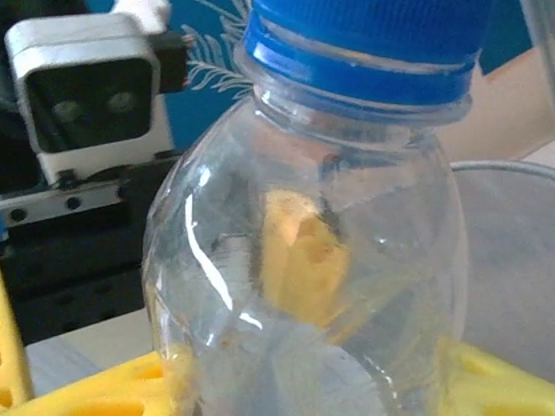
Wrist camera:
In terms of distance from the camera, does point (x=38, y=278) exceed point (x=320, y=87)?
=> yep
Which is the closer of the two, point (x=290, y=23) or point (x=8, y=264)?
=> point (x=290, y=23)
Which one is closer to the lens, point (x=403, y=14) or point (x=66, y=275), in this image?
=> point (x=403, y=14)
